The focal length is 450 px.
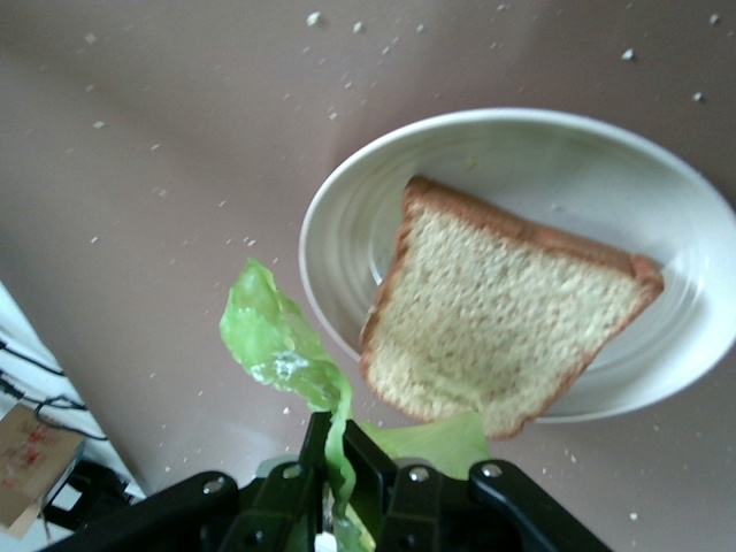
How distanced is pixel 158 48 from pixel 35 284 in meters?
0.32

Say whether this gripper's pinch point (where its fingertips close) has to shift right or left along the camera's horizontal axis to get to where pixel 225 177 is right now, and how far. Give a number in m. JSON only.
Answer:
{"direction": "left", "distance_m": 0.068}

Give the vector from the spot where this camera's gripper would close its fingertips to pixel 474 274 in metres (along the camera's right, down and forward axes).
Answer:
(0.058, -0.061, 0.038)

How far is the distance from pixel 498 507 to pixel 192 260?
265mm

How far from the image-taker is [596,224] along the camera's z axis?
0.619 ft

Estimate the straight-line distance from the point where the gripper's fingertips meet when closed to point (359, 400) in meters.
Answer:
0.22

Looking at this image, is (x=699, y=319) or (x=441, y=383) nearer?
(x=699, y=319)

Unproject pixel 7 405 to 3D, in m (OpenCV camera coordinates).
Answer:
(-0.632, 0.221, 0.767)

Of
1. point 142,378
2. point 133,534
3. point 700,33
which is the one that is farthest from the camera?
point 142,378

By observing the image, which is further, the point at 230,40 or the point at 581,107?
the point at 230,40

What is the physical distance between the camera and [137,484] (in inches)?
37.75

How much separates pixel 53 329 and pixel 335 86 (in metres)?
0.45

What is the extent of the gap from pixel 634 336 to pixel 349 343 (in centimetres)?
15.4

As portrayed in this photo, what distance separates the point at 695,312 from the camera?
191 mm

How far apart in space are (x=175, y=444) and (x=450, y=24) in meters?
0.66

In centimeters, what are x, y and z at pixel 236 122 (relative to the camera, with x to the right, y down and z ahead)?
(-6.5, -7.5, 21.5)

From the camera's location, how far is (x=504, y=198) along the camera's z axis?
0.638 feet

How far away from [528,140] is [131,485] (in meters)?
1.16

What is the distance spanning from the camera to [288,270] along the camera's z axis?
28.4cm

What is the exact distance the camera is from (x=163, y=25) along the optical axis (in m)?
0.19

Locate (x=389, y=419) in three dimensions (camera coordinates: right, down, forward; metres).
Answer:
(0.016, 0.122, 0.385)

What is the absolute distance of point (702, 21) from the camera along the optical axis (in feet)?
0.45

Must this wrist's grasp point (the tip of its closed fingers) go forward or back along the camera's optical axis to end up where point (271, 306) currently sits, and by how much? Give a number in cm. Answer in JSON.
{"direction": "back", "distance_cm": 2.4}

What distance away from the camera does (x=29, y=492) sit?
0.76 m

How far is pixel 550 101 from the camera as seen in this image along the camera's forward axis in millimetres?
166

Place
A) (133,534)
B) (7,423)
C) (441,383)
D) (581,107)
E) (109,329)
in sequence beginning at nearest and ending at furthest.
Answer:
1. (133,534)
2. (581,107)
3. (441,383)
4. (109,329)
5. (7,423)

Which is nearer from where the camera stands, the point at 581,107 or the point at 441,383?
the point at 581,107
